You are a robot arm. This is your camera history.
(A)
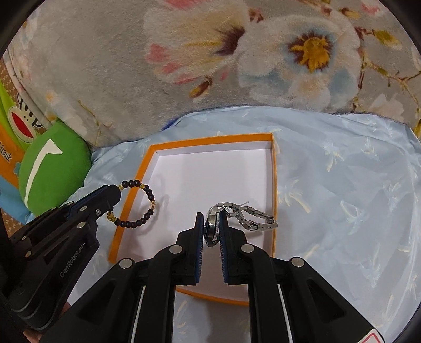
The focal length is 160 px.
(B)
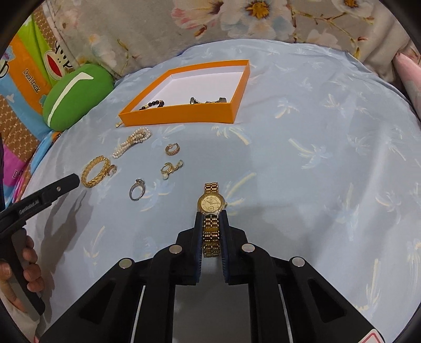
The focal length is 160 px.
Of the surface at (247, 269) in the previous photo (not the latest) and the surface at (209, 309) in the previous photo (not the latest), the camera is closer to the surface at (247, 269) in the previous photo (not the latest).
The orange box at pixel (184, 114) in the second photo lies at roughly 21.2 cm from the camera.
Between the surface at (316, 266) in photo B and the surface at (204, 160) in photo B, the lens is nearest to the surface at (316, 266) in photo B.
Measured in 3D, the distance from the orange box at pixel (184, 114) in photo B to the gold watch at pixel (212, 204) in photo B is 14.1 cm.
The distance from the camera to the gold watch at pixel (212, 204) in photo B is 13.2 cm.
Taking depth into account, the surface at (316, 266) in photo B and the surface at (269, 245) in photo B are 4.1 cm apart.
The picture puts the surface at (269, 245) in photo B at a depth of 10.7 cm.
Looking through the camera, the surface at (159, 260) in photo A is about 6.3 cm away.
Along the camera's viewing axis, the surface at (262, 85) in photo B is 25.3 cm out.
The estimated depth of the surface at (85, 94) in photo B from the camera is 42.8 cm.
